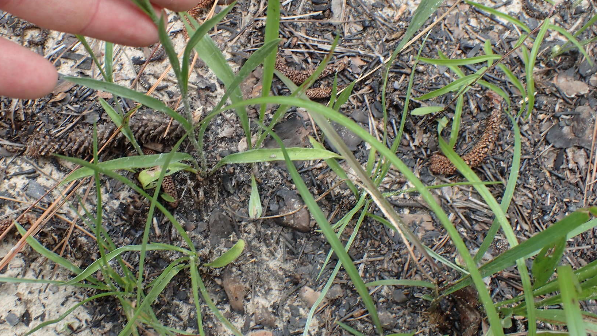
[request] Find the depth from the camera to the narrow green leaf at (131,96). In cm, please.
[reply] 19.4 centimeters.
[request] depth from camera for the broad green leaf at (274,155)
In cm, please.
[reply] 20.9 centimeters.
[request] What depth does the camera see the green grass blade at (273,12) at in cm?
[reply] 18.9 centimeters.
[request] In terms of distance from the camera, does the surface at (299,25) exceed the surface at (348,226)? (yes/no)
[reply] Yes.
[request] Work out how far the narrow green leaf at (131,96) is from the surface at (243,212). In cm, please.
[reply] 7.5 centimeters.
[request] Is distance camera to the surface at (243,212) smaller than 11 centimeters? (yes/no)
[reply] No.
